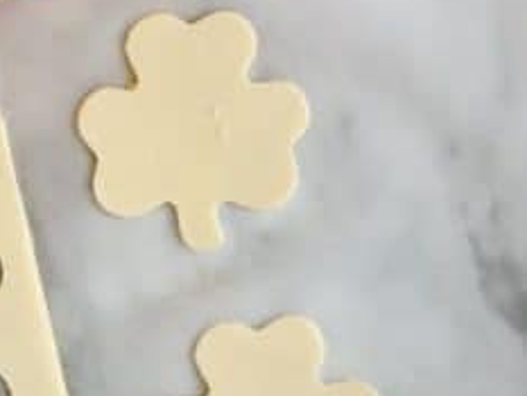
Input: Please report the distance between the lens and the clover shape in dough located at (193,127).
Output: The depth is 76.8 centimetres.
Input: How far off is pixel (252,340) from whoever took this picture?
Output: The camera is 76.5 centimetres from pixel (252,340).
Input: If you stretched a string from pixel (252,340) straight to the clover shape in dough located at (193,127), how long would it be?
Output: Straight line: 6.1 centimetres.
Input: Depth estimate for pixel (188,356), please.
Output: About 76.9 centimetres.
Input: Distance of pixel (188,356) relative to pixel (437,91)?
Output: roughly 10.0 centimetres
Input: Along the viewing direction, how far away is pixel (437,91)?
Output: The depth is 76.5 centimetres.
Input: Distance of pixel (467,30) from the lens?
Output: 76.4 centimetres or so.
